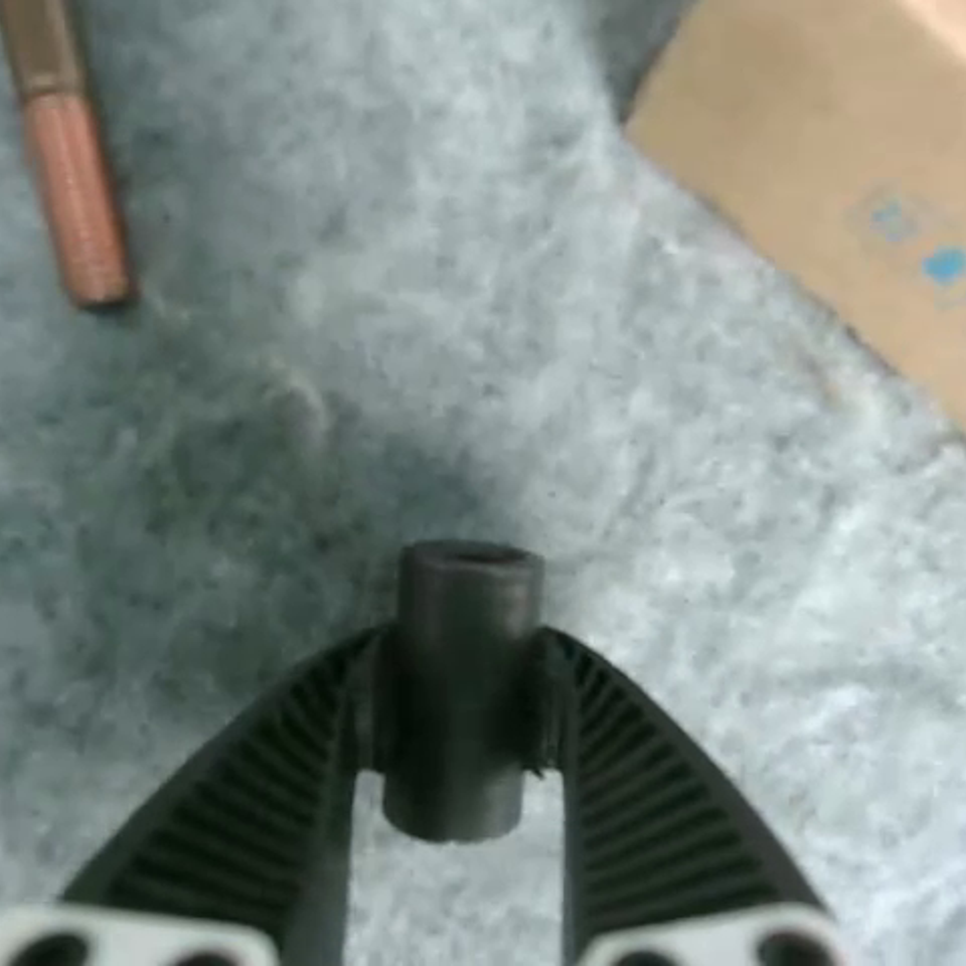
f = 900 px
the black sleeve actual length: 3.6 centimetres
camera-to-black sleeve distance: 10.6 centimetres
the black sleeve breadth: 2.1 centimetres
